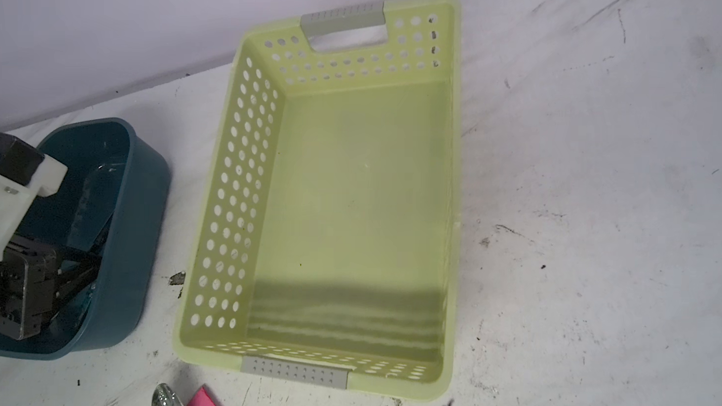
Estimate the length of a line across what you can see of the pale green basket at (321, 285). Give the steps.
Real size: about 29.4 cm
Edge pixels: (308, 382), (370, 3)
Size in the image = sqrt((370 - 308)^2 + (382 - 3)^2) = 384 px
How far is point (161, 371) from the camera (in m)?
0.349
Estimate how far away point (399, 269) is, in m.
0.307
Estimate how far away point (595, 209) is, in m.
0.278
